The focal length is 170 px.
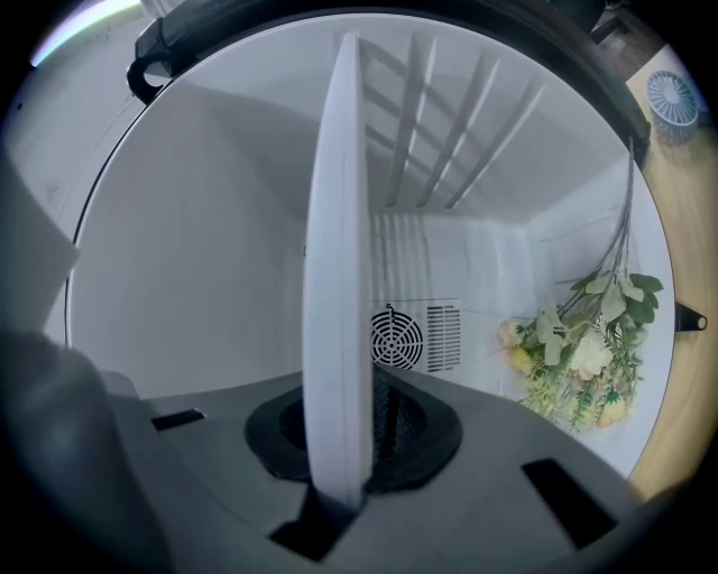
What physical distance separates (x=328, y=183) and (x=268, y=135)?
0.370ft

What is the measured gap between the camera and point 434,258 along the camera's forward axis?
0.695ft

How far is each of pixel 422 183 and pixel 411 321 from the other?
6.25 inches

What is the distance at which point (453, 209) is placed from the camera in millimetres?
192

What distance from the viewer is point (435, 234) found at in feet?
0.70

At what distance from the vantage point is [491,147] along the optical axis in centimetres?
9.5

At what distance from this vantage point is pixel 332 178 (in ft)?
0.21

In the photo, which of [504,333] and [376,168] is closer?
[376,168]

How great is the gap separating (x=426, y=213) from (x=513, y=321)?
7.81 inches

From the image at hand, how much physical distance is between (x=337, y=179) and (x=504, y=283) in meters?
0.26

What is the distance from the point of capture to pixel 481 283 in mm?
204

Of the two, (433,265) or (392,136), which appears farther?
(433,265)

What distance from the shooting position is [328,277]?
5.9 centimetres

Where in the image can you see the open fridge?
(202, 280)

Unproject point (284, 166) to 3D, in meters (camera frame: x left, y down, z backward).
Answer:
(0.070, -0.108, -0.131)

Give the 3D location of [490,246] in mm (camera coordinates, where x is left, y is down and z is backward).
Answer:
(-190, -54, -208)

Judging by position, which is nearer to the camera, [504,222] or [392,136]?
[392,136]

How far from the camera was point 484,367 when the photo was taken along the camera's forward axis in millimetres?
191
